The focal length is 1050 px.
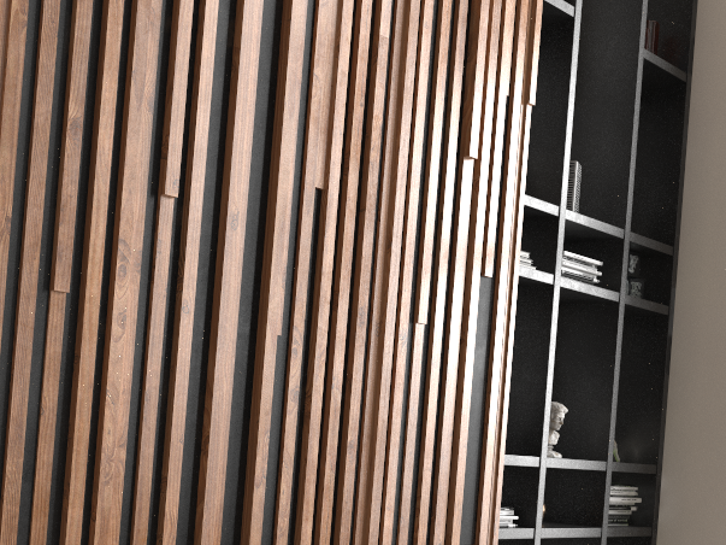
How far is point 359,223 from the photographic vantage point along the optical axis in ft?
11.0

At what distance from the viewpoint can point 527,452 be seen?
4.33 m

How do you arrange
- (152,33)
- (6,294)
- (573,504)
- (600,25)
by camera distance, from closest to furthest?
(6,294), (152,33), (573,504), (600,25)

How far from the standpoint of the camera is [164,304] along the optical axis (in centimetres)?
279

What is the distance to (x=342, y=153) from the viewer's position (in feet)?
10.9

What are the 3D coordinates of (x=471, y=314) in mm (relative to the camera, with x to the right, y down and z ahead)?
(374, 149, 3710)

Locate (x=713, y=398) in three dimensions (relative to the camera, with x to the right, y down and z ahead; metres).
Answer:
(1.59, 0.58, 4.89)

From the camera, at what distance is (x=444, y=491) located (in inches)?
141

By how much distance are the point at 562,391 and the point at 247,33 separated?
2522mm

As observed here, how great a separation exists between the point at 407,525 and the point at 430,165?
119 cm

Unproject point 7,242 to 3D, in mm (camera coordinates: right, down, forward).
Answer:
(-838, -70, 2468)

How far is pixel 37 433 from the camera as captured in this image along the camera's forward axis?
2506 mm

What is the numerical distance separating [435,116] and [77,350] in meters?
1.57

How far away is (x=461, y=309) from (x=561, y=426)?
1396mm

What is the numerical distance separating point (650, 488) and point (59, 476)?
10.7ft

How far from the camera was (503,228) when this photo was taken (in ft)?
12.7

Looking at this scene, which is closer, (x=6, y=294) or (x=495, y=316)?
(x=6, y=294)

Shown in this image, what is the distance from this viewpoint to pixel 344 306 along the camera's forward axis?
3.27 m

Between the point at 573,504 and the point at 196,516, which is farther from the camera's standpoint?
the point at 573,504

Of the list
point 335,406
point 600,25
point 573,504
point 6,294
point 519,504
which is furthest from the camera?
point 600,25

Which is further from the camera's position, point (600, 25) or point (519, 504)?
point (600, 25)

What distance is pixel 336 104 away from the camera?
3277 millimetres

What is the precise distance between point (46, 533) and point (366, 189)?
1473 mm
